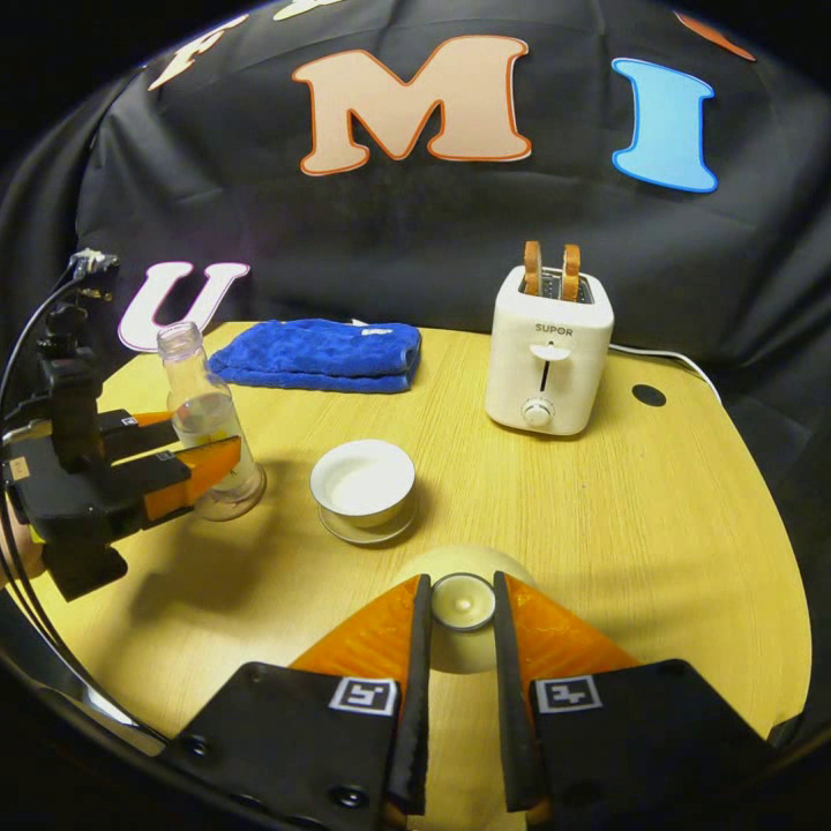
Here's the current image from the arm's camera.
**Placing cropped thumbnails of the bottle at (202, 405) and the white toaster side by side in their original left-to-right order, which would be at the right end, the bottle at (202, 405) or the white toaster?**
The white toaster

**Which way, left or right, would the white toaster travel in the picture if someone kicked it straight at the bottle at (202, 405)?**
Left

